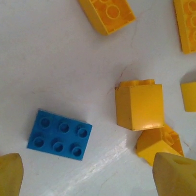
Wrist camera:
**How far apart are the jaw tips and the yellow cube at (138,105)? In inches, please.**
3.3 in

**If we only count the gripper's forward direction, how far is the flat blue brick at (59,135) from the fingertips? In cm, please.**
5.6 cm

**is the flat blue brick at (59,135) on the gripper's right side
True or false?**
False

